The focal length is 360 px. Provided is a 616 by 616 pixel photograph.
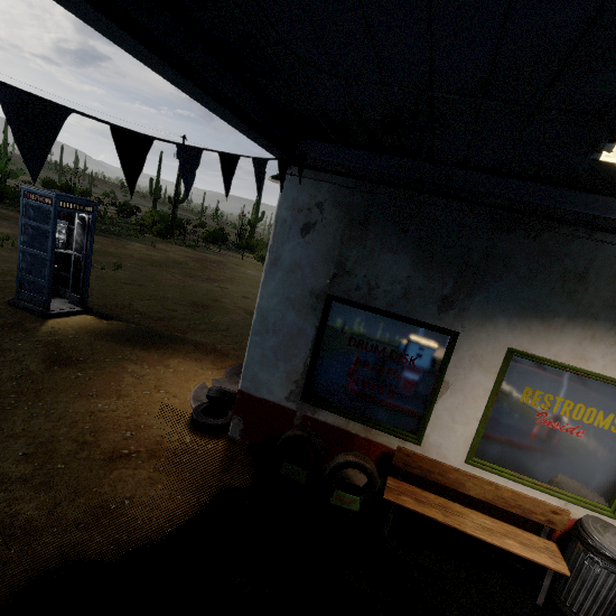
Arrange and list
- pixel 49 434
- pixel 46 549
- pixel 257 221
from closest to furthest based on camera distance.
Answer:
pixel 46 549 < pixel 49 434 < pixel 257 221

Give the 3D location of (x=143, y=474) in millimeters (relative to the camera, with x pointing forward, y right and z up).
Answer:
(4322, -1955, -1998)

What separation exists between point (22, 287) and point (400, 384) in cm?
874

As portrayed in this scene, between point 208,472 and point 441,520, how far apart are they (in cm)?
294

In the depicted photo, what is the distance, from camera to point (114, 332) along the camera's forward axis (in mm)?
8580

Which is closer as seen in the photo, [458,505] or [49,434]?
[458,505]

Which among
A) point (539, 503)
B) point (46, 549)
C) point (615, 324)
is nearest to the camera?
point (46, 549)

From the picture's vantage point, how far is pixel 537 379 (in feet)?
13.3

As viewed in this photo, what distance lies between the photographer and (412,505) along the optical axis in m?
4.08

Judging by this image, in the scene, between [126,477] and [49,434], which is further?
[49,434]

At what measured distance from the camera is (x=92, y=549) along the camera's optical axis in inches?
130

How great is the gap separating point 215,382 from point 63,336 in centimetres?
336

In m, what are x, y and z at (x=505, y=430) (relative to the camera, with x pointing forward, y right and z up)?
(4.23, 2.45, -1.51)

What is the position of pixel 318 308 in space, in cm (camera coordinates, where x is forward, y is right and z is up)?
(484, 16, -1)

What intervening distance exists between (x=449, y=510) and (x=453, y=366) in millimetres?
1730

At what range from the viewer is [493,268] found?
4.07 meters

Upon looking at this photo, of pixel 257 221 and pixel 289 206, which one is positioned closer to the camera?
pixel 289 206

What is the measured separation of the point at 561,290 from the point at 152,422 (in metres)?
5.69

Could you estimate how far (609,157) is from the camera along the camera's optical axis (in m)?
2.16

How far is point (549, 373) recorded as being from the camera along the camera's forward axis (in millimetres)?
4016

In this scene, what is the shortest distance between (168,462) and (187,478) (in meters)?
0.39

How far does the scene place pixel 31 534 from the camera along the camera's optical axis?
3.34m

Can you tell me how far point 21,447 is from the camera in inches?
170
